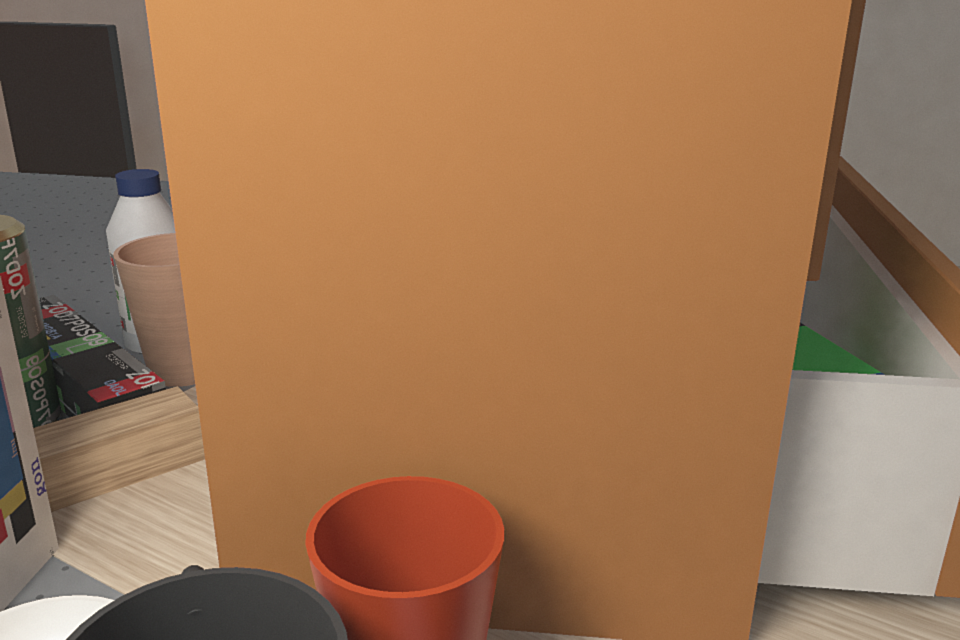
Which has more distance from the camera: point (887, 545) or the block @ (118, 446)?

The block @ (118, 446) sits farther back.

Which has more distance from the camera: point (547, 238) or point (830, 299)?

Point (830, 299) sits farther back.

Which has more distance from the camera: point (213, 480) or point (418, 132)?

Point (213, 480) sits farther back.

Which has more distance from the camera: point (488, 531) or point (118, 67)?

Point (118, 67) sits farther back.

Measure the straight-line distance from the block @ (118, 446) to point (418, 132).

Close to 11.5 in.

